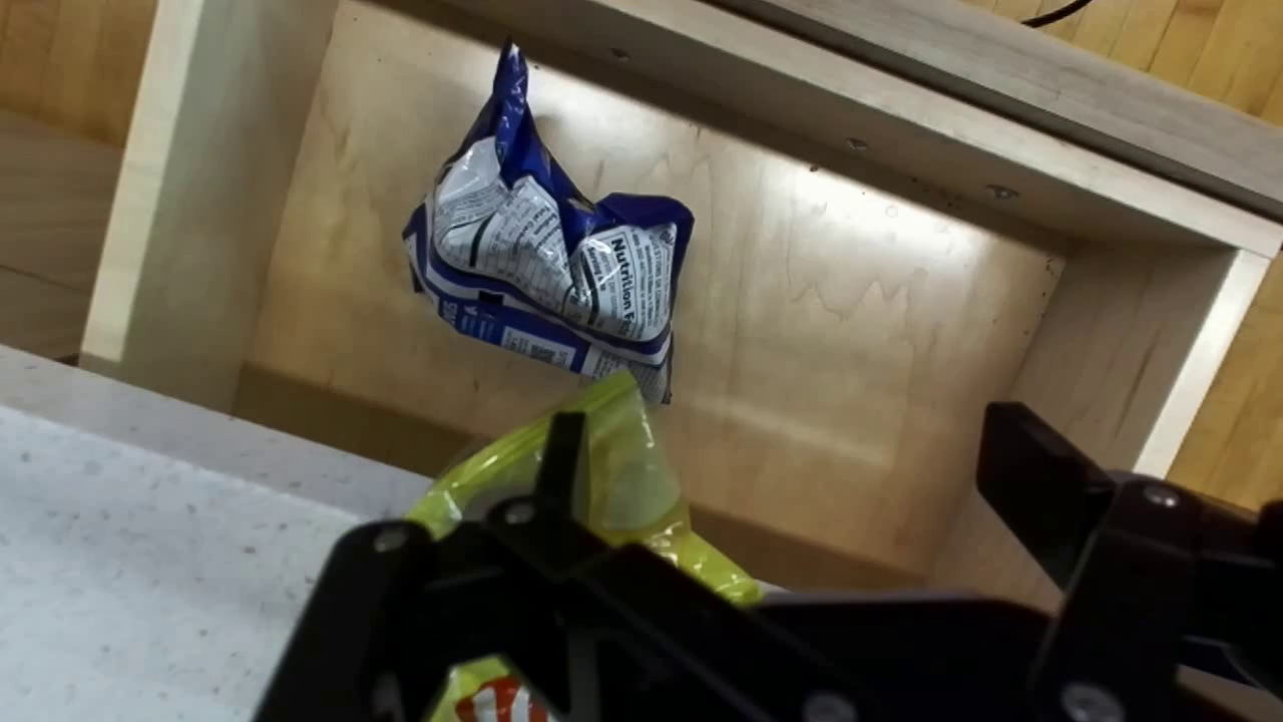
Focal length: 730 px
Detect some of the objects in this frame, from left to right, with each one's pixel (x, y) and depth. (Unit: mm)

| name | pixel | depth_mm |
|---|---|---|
| blue snack bag | [504, 247] | 250 |
| wooden drawer | [877, 259] | 335 |

